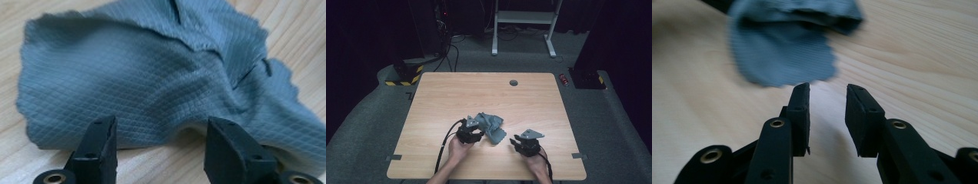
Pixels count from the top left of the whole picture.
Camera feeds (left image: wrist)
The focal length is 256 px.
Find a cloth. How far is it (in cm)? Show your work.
Position in the image: (152, 74)
Edges: (22, 56), (291, 83)
Size in pixels = √((291 - 22)² + (83 - 56)²) = 270 px
Real size ≈ 13.7 cm
Depth = focal length · real size / size in pixels = 256 · 13.7 / 270 = 13.0 cm
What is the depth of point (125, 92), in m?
0.112
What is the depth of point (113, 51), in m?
0.123
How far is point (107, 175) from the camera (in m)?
0.080
